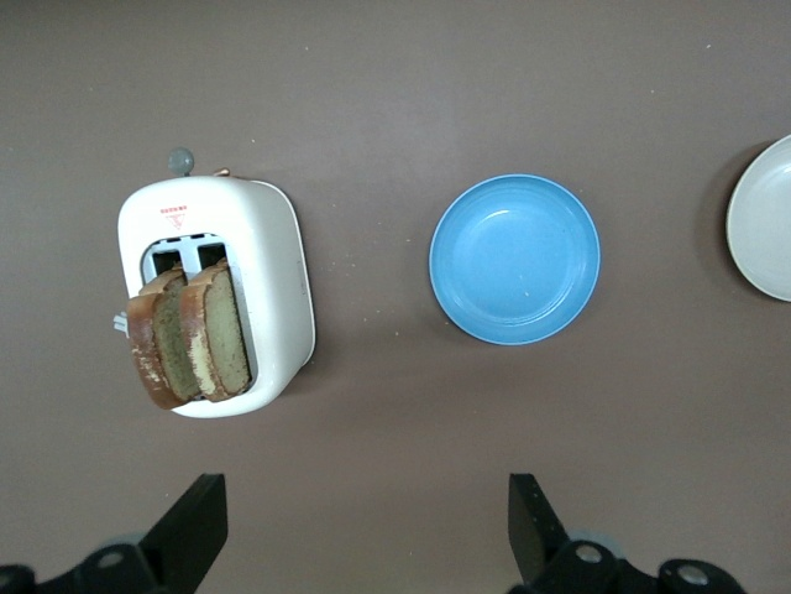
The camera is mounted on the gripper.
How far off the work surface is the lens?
22.9 in

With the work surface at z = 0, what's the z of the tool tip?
16.9 in

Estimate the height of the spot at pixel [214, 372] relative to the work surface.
8.9 in

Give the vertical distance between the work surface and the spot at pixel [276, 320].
5.9 in

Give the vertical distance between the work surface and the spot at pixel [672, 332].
0.0 in

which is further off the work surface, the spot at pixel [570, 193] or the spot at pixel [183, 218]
The spot at pixel [183, 218]

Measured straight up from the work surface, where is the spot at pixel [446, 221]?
0.7 in

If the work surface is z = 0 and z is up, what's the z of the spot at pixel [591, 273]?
0.7 in

